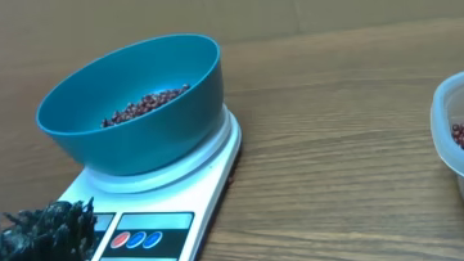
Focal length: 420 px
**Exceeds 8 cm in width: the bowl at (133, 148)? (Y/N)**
Y

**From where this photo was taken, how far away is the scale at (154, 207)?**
Roughly 34.1 cm.

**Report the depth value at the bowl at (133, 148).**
The depth is 32.5 cm.

